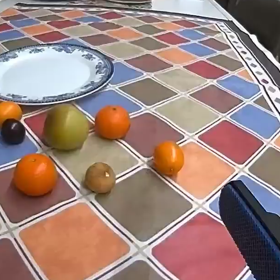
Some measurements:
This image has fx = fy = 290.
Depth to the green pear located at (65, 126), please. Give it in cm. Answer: 28
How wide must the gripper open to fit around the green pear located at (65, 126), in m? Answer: 0.05
